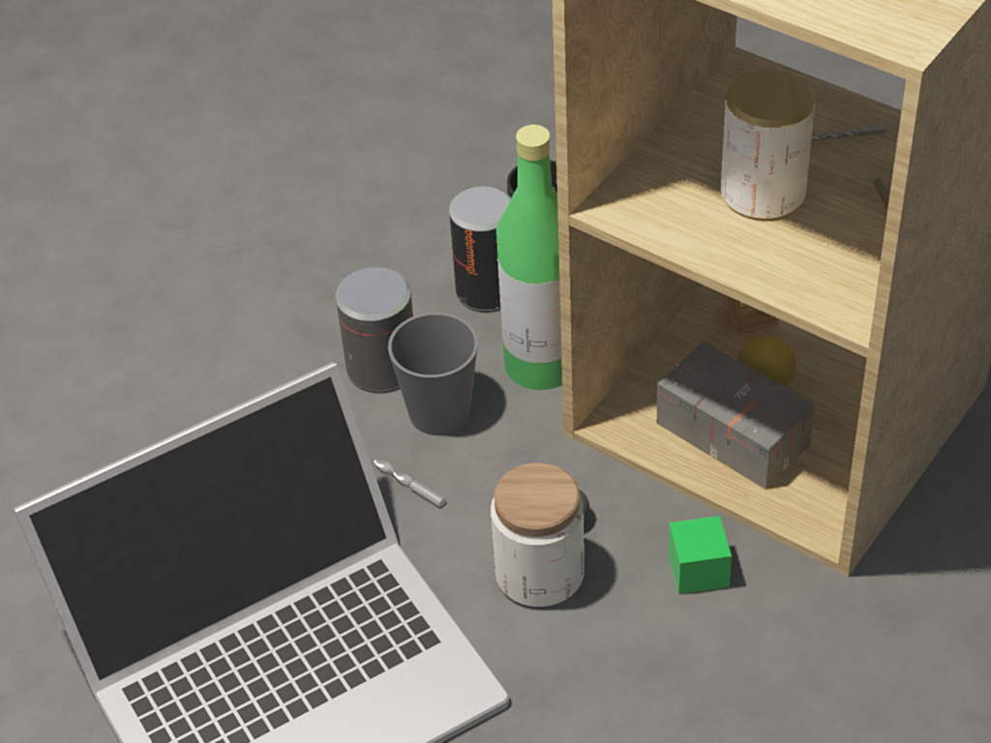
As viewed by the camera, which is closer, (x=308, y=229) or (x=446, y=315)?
(x=446, y=315)

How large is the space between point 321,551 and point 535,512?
21.6 cm

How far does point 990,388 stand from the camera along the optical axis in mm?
1936

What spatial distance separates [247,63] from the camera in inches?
92.25

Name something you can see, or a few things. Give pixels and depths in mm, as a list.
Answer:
- ball [769, 358]: 1887 mm

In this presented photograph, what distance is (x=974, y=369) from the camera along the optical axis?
1865 mm

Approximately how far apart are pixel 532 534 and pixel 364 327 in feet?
1.033

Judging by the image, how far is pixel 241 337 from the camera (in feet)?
6.658

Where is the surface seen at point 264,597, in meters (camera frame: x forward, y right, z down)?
(1.772, -0.210, 0.206)

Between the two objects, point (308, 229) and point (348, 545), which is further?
point (308, 229)

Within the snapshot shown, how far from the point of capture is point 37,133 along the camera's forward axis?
227.1cm

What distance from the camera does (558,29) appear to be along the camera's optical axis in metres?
1.553

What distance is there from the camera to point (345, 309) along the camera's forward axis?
189.7 cm

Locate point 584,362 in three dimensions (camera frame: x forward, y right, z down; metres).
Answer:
(1.857, 0.084, -0.009)

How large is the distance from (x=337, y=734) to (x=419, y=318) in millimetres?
431

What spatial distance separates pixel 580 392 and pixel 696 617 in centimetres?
25.5

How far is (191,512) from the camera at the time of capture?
1.719 metres

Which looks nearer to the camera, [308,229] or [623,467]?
[623,467]
